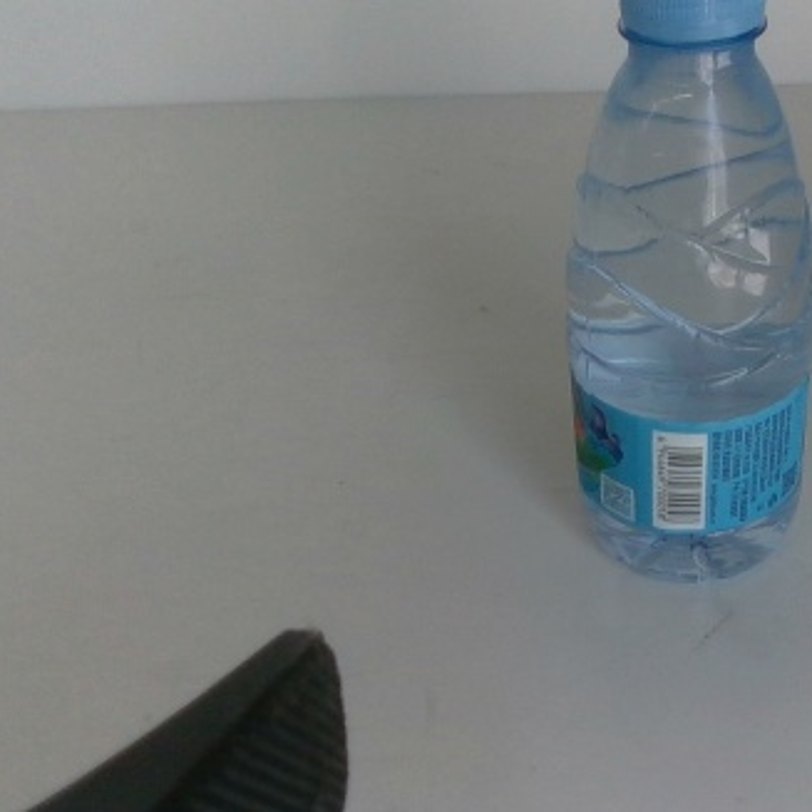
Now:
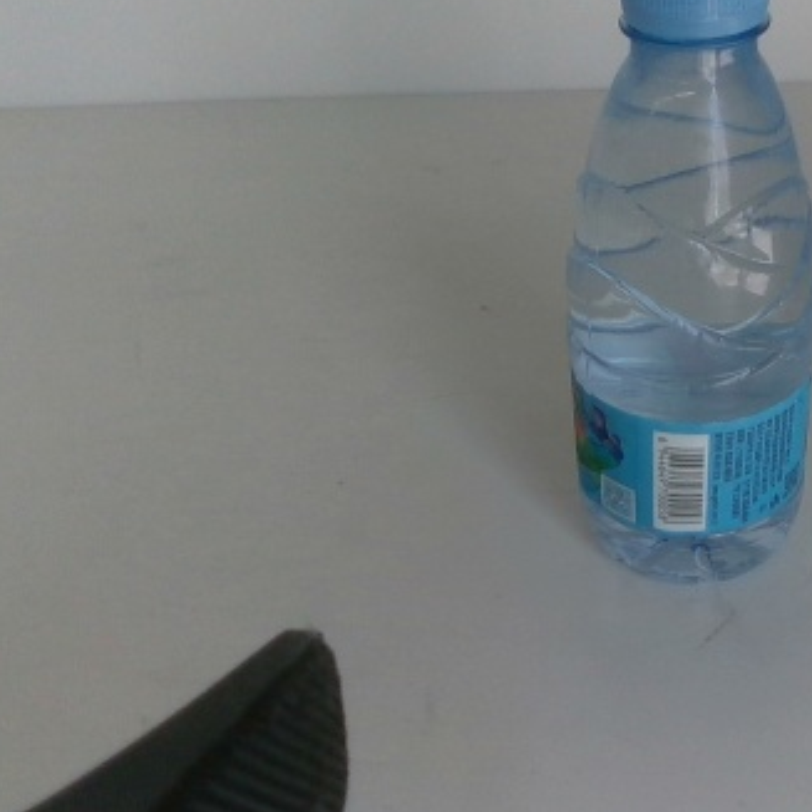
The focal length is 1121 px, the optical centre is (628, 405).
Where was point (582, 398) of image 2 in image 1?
[581, 398]
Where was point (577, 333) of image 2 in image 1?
[576, 334]
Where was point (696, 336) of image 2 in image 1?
[694, 336]
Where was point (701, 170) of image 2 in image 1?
[699, 171]
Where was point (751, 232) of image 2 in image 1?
[748, 233]
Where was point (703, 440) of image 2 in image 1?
[702, 440]
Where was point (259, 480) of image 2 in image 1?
[260, 480]
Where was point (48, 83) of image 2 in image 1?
[48, 85]
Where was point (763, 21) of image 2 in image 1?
[760, 23]
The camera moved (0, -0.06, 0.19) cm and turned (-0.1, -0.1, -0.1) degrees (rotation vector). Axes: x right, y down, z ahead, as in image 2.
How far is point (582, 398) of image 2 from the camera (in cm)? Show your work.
Same point in image 1: (581, 398)
Lens distortion: small
Without the rotation = (581, 398) rotated by (0.1, 0.1, 0.1) degrees = (583, 396)
Disparity in y = 396 - 398 = -2 px, too small to triangulate
Depth ≈ 29.6 cm
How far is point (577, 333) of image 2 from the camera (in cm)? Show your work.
Same point in image 1: (576, 334)
Lens distortion: small
Without the rotation = (576, 334) rotated by (0.1, 0.1, 0.1) degrees = (578, 332)
Disparity in x = 578 - 577 = 1 px, too small to triangulate
Depth ≈ 28.6 cm
